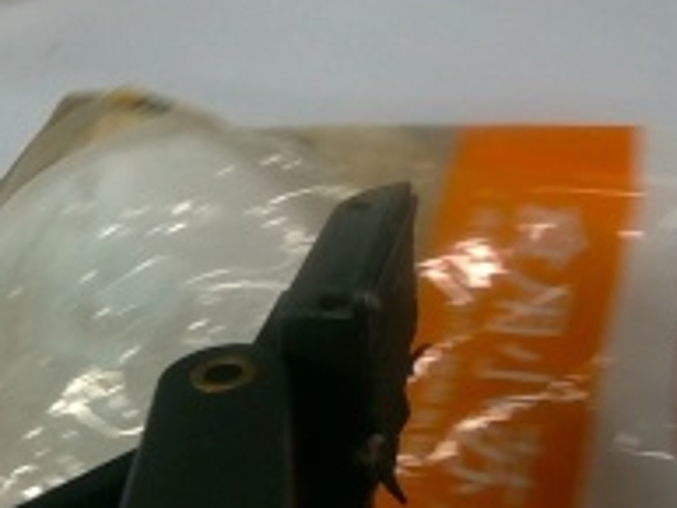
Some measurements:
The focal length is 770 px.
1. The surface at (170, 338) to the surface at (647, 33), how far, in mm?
around 146 millimeters
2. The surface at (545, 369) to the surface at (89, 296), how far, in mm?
around 83 millimeters
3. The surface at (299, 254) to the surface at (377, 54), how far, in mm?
around 83 millimeters
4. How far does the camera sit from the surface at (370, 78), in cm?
around 20.3 centimeters
